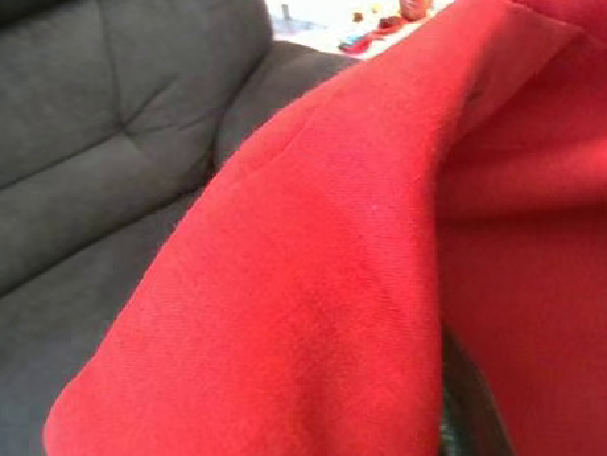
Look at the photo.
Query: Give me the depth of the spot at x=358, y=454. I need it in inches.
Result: Its depth is about 2.3 in.
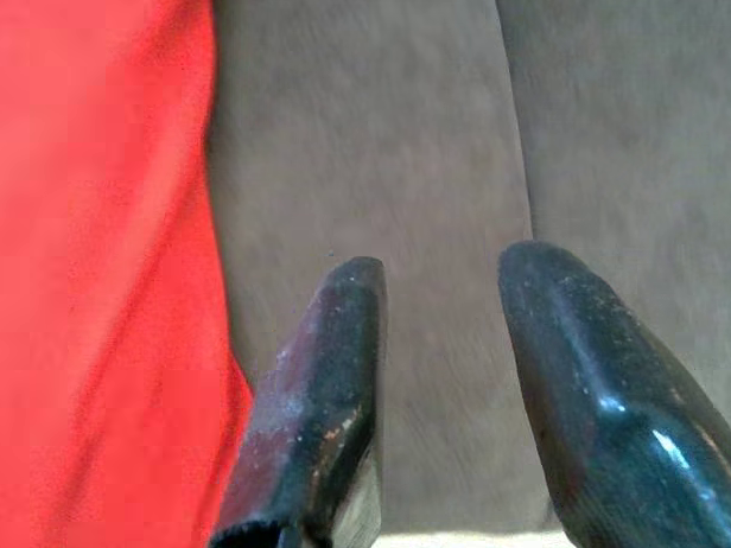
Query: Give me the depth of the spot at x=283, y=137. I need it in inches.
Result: Its depth is about 10.3 in.
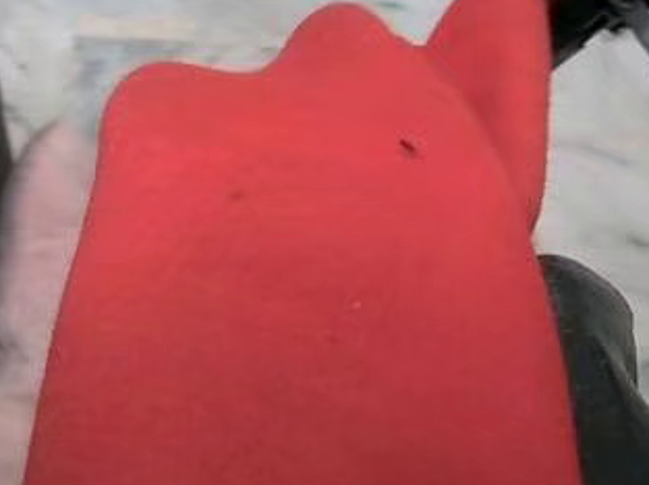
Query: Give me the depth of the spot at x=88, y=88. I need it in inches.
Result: Its depth is about 48.7 in.
